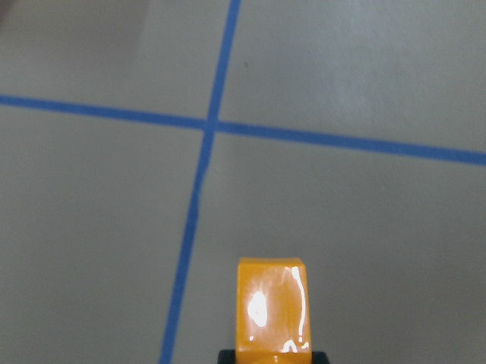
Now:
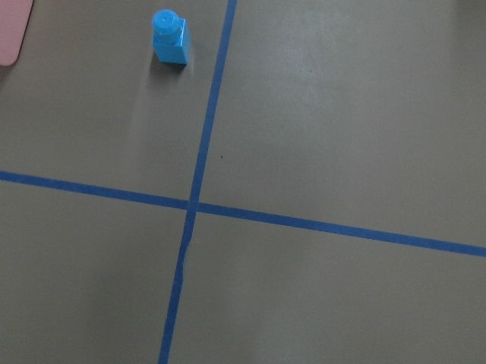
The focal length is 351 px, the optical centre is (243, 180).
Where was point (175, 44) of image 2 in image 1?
out of view
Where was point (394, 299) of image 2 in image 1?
out of view
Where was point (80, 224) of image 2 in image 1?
[82, 151]
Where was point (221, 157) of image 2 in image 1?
[246, 65]
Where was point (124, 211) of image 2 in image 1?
[130, 134]
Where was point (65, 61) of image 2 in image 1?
out of view
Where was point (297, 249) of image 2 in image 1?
[346, 176]
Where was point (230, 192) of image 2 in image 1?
[257, 106]
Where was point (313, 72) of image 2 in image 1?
out of view
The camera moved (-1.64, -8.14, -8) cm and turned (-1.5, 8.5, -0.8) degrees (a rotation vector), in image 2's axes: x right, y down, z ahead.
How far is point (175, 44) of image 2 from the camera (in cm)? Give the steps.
In image 1: out of view, so can't triangulate
Depth ~ 35.4 cm
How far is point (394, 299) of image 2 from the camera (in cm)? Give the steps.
In image 1: out of view, so can't triangulate
Depth ~ 35.8 cm
